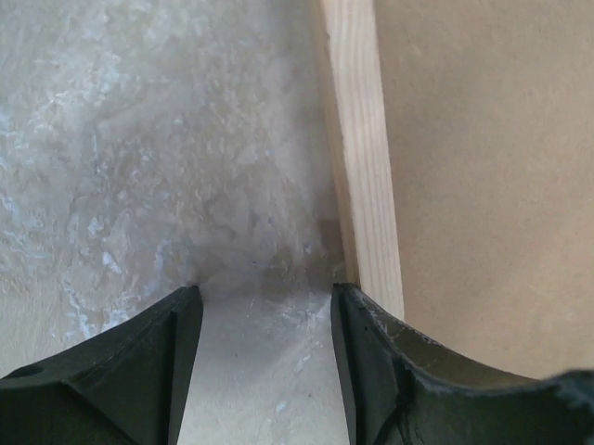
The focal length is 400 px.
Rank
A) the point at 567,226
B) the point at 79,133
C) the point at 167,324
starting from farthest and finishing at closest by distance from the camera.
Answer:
1. the point at 567,226
2. the point at 79,133
3. the point at 167,324

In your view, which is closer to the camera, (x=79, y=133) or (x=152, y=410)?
(x=152, y=410)

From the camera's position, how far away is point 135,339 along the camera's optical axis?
3.51 inches

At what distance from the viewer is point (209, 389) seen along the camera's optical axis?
164 mm

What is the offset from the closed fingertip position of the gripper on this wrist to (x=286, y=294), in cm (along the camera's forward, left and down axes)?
(0.8, -0.7, 0.2)

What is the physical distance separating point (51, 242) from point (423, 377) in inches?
5.14

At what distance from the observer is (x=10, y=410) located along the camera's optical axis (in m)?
0.05

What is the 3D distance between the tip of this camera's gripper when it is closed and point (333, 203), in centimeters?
4.1

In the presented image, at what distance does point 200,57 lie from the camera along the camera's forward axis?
0.13m

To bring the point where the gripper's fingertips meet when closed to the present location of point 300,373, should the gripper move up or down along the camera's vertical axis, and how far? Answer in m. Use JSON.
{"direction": "down", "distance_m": 0.037}

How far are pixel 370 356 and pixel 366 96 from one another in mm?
87

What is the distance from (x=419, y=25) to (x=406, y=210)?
6.4 centimetres

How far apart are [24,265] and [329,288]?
112mm

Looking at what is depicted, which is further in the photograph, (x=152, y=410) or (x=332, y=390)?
(x=332, y=390)

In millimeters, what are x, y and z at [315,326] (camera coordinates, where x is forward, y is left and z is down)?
(162, -7, 42)

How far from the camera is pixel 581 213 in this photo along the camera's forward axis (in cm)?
15.9

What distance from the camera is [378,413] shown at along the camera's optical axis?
88mm

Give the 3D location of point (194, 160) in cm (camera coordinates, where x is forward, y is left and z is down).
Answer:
(13.6, 3.5, -2.1)

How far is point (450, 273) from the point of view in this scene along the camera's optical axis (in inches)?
6.39

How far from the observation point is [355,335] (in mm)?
113

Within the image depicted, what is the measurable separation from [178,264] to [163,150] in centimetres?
4.2

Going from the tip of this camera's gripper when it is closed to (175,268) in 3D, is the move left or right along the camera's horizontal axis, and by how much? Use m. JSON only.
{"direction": "left", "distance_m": 0.034}

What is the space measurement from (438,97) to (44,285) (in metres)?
0.16

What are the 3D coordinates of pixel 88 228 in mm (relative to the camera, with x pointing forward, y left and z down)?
(138, 73, 2)

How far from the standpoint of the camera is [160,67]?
0.13 metres

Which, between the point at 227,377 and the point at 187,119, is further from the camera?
the point at 227,377

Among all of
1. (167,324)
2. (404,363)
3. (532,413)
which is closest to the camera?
(532,413)
